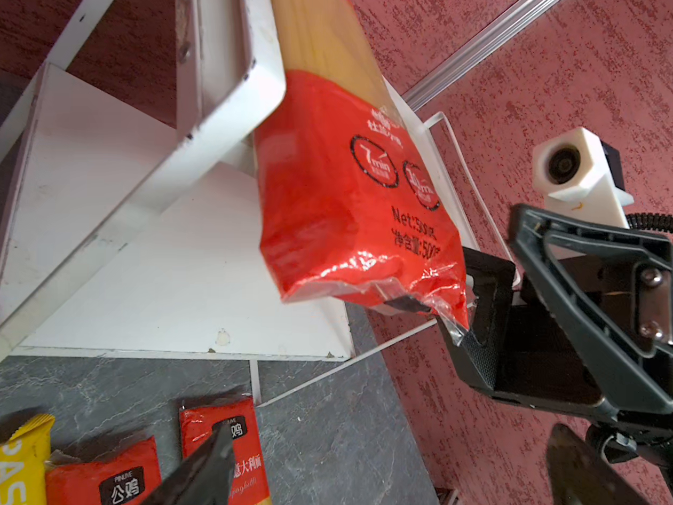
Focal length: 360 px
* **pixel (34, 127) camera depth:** 263 millimetres
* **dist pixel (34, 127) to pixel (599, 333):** 334 millimetres
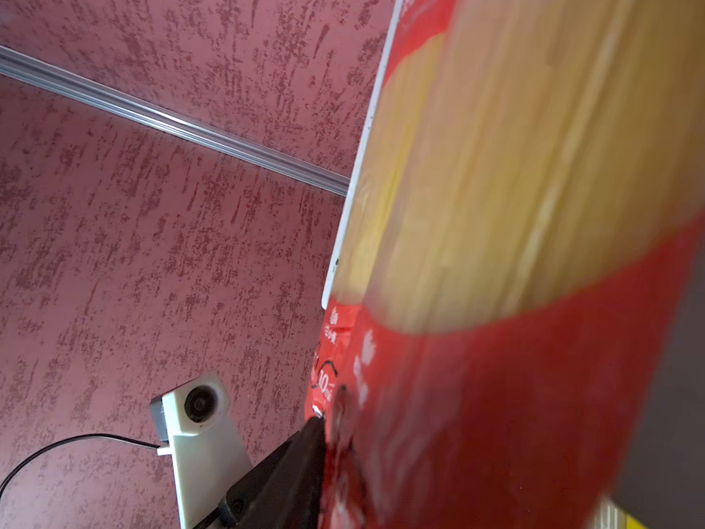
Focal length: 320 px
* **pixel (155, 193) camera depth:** 685 millimetres
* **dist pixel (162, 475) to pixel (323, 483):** 700 millimetres
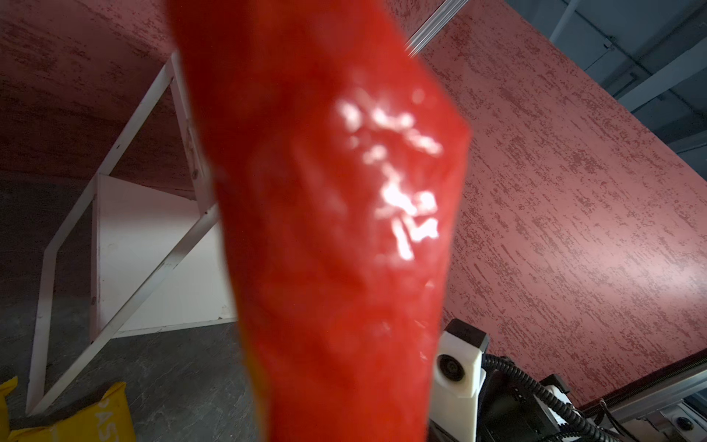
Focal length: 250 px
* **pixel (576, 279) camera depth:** 635 millimetres
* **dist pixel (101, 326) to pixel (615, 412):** 990 millimetres
